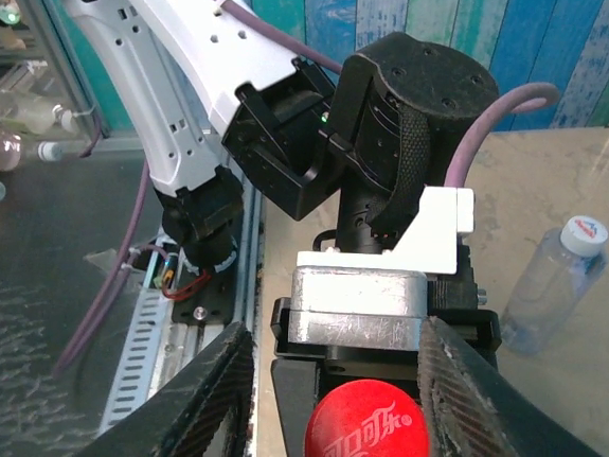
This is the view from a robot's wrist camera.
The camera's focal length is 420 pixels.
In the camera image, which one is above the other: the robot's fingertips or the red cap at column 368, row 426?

the robot's fingertips

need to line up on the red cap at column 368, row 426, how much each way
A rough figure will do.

right: 7 mm, down: 14 mm

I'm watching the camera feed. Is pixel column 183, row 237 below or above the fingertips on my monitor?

above

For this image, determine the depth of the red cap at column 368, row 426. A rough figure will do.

91 mm

